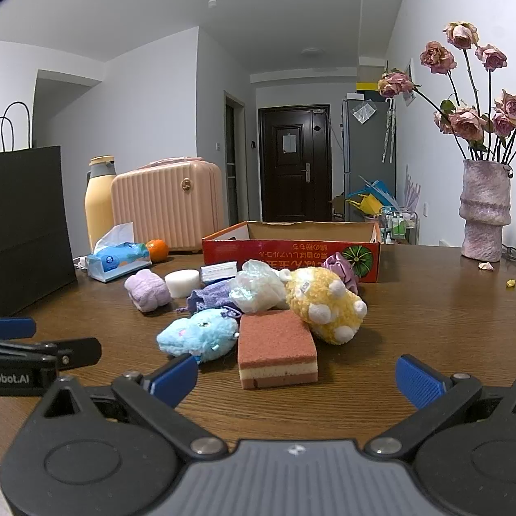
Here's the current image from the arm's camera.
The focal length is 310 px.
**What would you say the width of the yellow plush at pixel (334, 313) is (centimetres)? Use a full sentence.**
The real width of the yellow plush at pixel (334, 313) is roughly 5.1 centimetres.

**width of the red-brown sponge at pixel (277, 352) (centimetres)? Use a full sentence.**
The breadth of the red-brown sponge at pixel (277, 352) is about 6.8 centimetres.

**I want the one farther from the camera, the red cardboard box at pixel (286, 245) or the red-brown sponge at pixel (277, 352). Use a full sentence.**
From the camera's viewpoint, the farther of the red cardboard box at pixel (286, 245) and the red-brown sponge at pixel (277, 352) is the red cardboard box.

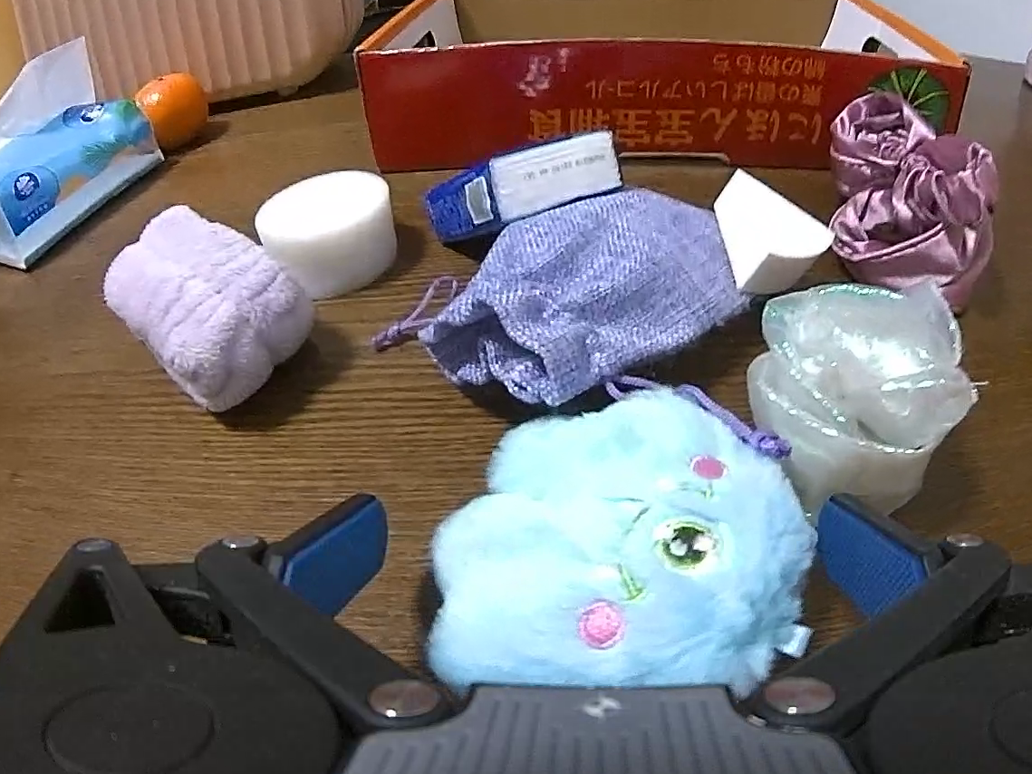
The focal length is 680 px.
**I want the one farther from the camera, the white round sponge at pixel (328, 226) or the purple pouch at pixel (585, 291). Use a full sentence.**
From the camera's viewpoint, the farther of the white round sponge at pixel (328, 226) and the purple pouch at pixel (585, 291) is the white round sponge.

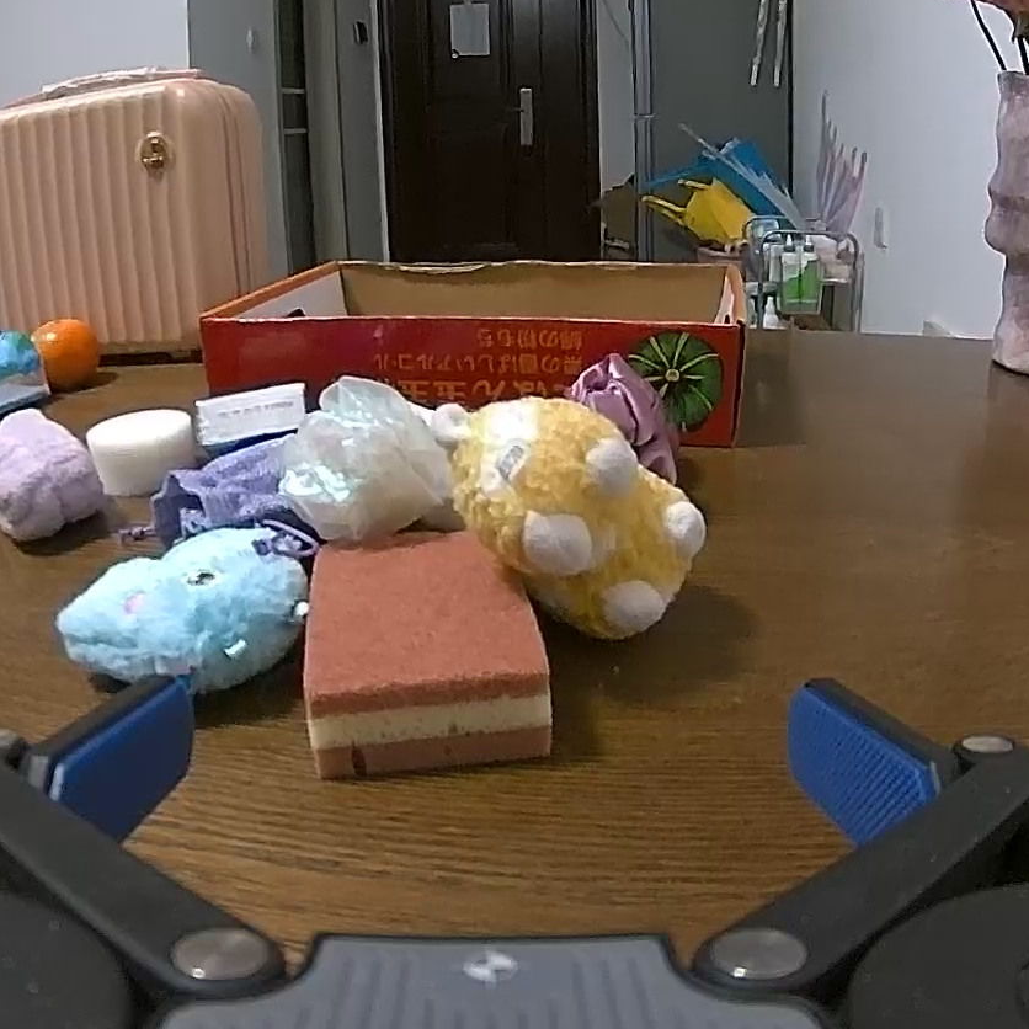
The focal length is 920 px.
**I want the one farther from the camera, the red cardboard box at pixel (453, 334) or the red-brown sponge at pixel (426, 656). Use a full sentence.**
From the camera's viewpoint, the farther of the red cardboard box at pixel (453, 334) and the red-brown sponge at pixel (426, 656) is the red cardboard box.

